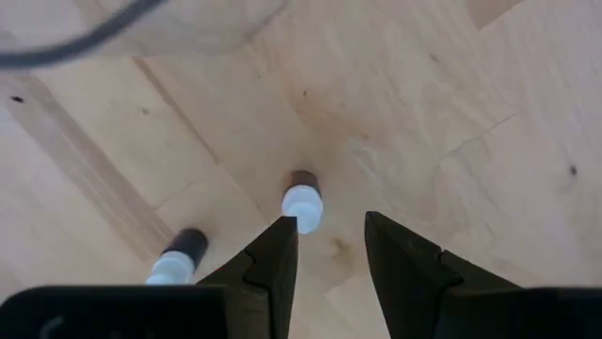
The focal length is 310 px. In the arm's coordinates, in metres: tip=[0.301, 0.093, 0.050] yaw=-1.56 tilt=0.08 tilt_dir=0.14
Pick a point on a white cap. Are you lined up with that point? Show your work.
White cap: at (302, 201)
Where the gripper would land: (322, 176)
Gap right in the picture ~ -0.011 m
Gap up in the picture ~ -0.005 m
Picture right, in the arm's axes = (cos(yaw), sin(yaw)) = (cos(-1.56), sin(-1.56)) = (0.011, -1.000)
Picture up, in the arm's axes = (-sin(yaw), cos(yaw)) = (1.000, 0.011)
Move = gap right * picture right + gap up * picture up = -0.011 * (0.011, -1.000) + (-0.005) * (1.000, 0.011) = (-0.005, 0.011) m
Target = tip + move = (0.301, 0.093) + (-0.005, 0.011) = (0.296, 0.104) m
Distance to move = sqrt((-0.005)**2 + 0.011**2) = 0.012 m
Lined up (within 0.02 m)? 0.012 < 0.02, so yes
